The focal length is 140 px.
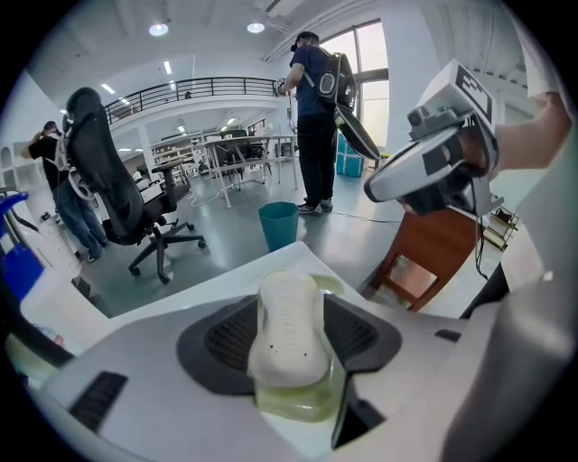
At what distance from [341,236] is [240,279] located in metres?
0.945

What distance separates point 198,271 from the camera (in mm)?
726

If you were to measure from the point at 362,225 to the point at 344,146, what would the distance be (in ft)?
7.189

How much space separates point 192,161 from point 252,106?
9.750 ft

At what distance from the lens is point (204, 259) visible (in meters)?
0.812

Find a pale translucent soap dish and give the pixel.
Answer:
(302, 401)

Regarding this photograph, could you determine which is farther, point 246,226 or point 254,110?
point 254,110

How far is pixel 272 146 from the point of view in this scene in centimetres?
526.0

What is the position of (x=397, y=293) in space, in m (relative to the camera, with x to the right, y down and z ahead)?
(0.700, 0.412, 0.697)

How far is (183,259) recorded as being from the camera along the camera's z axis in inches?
31.84

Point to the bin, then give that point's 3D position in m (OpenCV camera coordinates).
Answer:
(279,227), at (-0.049, -0.012, 0.660)

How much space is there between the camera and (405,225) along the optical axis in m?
0.556

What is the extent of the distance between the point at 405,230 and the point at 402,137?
10.990 feet

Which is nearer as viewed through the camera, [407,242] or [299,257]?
[299,257]

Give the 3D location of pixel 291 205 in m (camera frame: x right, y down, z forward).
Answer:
(0.009, -0.145, 0.772)

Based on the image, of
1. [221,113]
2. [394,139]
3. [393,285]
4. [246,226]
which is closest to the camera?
[393,285]

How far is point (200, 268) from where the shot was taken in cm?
74.5

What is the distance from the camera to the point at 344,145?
2409mm

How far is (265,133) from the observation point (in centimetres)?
141.1
